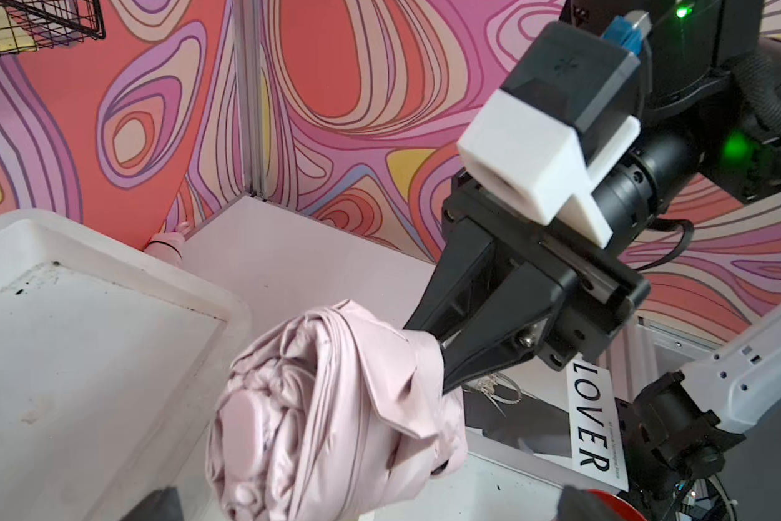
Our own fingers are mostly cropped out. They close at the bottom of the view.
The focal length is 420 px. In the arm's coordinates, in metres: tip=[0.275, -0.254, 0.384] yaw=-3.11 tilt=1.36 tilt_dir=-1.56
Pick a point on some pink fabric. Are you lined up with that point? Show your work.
Pink fabric: at (317, 420)
Where the gripper would land if it went straight down: below the image
Offset right in the image ≈ -0.013 m
Offset up in the image ≈ 0.032 m
Image right, in the arm's axes = (cos(yaw), sin(yaw)) = (cos(-3.11), sin(-3.11)) = (-1.000, -0.032)
Image up, in the arm's axes = (-sin(yaw), cos(yaw)) = (0.032, -1.000)
Move = offset right × image right + offset up × image up = -0.013 × (-1.000, -0.032) + 0.032 × (0.032, -1.000) = (0.014, -0.032) m
Goal = tip + move = (0.275, -0.254) + (0.014, -0.032) = (0.289, -0.286) m
Distance to move = √(0.014² + (-0.032)²) = 0.035 m
Lined up (within 0.02 m)? 0.035 ≥ 0.02, so no
